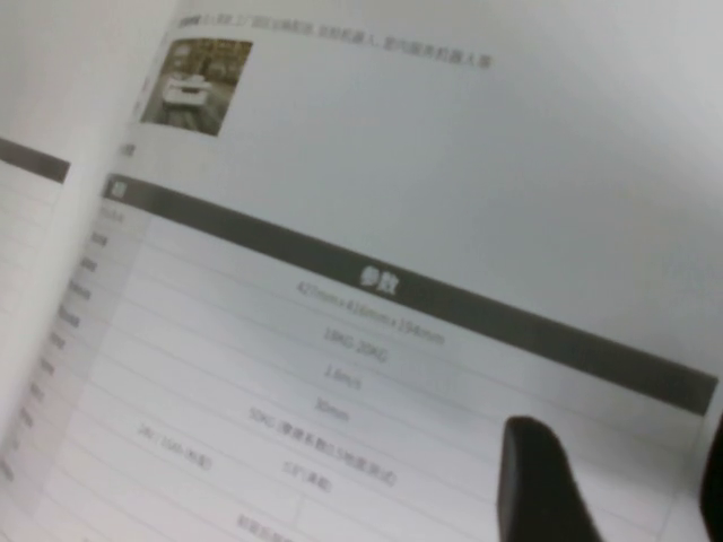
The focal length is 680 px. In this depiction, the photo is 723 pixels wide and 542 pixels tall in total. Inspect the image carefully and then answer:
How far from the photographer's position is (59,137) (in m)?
0.236

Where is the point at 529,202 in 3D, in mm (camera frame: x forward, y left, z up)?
(148, -37, 18)

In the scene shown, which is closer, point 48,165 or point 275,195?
point 275,195

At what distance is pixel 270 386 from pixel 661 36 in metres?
0.115

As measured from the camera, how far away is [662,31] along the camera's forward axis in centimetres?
14.6

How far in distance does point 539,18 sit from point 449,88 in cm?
2.5

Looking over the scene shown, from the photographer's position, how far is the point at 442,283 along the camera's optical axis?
151 mm

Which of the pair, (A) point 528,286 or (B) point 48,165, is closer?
(A) point 528,286

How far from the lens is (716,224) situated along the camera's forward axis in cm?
13.4

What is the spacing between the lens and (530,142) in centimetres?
15.1

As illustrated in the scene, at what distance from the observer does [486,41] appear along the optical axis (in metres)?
0.161

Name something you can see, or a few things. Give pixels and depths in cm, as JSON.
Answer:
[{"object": "page", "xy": [395, 169], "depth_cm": 16.1}]

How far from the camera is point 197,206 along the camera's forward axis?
0.595 feet

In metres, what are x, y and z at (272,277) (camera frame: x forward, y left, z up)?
(0.167, 0.021, 0.002)

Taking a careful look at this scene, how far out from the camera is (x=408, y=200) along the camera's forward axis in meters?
0.158

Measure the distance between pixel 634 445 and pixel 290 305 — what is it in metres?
0.080

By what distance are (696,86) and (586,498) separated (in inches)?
3.37
